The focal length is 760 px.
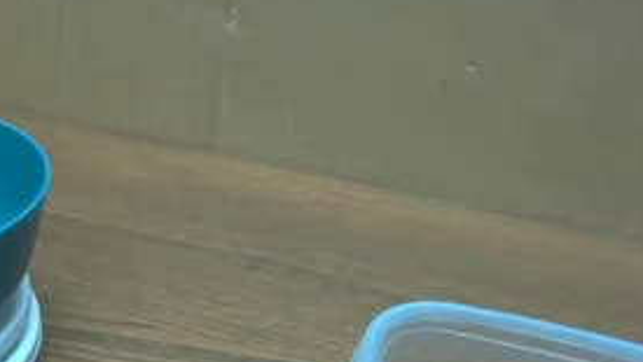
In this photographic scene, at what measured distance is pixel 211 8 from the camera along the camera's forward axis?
60.8 centimetres

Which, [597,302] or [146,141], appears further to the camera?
[146,141]

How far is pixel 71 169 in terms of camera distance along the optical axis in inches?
22.64

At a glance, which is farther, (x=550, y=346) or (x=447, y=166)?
(x=447, y=166)

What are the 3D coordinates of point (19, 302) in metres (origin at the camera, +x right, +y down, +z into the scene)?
(-0.144, 0.058, 0.348)

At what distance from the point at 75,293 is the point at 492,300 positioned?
0.868 feet

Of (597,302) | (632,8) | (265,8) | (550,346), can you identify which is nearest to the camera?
(550,346)

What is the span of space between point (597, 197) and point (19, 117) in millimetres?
489

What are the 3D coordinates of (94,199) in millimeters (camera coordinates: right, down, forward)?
(-166, 14, 538)

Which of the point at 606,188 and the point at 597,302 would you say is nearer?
the point at 597,302

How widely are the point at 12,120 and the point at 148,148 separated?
12.7 cm

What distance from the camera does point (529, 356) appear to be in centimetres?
34.7

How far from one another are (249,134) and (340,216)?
0.118 meters

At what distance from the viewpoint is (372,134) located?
0.627 metres

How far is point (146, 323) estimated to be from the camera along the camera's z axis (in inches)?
16.38

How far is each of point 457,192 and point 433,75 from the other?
0.099 m

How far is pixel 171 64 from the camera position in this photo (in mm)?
630

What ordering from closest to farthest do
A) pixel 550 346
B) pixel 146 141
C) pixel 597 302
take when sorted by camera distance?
pixel 550 346
pixel 597 302
pixel 146 141

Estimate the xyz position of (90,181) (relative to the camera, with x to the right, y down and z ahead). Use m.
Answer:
(-0.177, 0.000, 0.564)

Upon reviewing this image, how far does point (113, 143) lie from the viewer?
0.630 metres

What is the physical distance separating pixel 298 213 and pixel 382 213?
0.226ft

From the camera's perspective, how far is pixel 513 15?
1.896 feet

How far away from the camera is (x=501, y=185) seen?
62.7 cm
